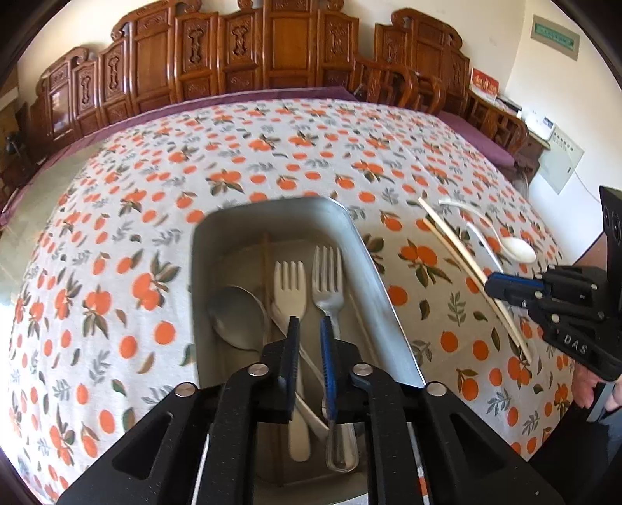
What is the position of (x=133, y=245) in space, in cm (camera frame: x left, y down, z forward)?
(19.9, -2.1, 21.5)

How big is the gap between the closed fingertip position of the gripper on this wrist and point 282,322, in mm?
56

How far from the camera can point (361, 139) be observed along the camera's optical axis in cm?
38.8

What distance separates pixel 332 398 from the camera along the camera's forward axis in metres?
0.07

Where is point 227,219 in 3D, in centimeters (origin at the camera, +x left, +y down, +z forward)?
(6.8, -3.6, 18.3)

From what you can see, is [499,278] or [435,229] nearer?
[499,278]

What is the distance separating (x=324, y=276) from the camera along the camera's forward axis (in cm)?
20.7

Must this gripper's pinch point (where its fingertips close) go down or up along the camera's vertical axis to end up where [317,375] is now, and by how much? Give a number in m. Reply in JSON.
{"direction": "down", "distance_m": 0.047}

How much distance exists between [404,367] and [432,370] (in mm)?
62

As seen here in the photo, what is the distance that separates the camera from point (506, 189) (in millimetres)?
381

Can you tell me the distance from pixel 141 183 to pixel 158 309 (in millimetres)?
224

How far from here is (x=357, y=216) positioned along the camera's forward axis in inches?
10.34

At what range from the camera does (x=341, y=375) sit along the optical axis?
0.258ft

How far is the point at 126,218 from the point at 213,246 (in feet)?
0.56

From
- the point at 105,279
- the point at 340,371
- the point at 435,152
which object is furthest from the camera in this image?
the point at 435,152

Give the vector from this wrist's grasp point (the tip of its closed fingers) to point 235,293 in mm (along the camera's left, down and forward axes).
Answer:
(53, -14, 34)

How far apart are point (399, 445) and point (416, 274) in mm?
201

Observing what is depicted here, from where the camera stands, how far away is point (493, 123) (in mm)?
896

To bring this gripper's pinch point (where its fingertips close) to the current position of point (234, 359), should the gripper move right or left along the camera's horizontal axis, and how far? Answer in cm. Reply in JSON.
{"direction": "left", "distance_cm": 5.6}

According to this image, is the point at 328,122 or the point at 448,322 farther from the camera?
the point at 328,122

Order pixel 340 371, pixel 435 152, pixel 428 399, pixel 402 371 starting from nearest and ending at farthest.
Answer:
1. pixel 428 399
2. pixel 340 371
3. pixel 402 371
4. pixel 435 152

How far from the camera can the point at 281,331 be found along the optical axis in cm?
18.1

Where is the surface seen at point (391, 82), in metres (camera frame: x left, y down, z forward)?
(-0.304, -0.686, 0.674)

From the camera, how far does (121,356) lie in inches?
5.81

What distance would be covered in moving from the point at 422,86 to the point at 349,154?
720mm

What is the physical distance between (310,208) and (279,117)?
347 millimetres

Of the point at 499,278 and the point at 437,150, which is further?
the point at 437,150
